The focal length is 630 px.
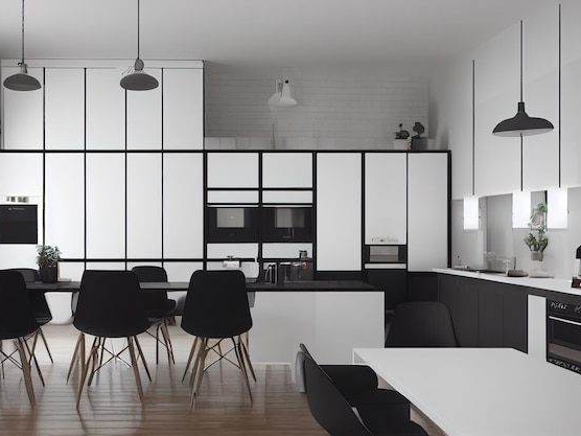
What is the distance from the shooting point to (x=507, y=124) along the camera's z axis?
450cm

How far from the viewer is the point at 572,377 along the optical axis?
2.48 meters

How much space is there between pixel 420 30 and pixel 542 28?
1310 mm

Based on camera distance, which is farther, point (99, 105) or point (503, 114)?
point (99, 105)

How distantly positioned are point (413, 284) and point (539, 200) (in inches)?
90.4

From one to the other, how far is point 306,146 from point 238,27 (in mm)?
1962

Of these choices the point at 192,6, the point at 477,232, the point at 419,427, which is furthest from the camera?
the point at 477,232

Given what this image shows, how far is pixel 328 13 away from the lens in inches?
239

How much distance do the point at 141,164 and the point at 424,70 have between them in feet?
12.7

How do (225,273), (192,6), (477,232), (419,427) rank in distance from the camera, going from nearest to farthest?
1. (419,427)
2. (225,273)
3. (192,6)
4. (477,232)

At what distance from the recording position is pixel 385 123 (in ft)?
28.4

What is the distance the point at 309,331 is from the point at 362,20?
3154 millimetres

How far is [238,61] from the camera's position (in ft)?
25.6

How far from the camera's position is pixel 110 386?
504cm

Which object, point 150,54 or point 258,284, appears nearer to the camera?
point 258,284

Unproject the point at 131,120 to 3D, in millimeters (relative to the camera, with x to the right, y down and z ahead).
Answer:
(-1935, -1180, 7665)

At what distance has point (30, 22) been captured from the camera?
626cm

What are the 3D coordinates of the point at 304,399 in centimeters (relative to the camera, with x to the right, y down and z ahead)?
(10, 134, 467)

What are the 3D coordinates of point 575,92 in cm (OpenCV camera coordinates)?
(228, -100, 512)

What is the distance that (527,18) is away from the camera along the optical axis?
19.9ft

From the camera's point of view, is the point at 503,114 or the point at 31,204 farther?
the point at 31,204

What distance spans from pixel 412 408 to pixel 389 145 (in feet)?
15.4

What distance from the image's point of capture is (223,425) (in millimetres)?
4083
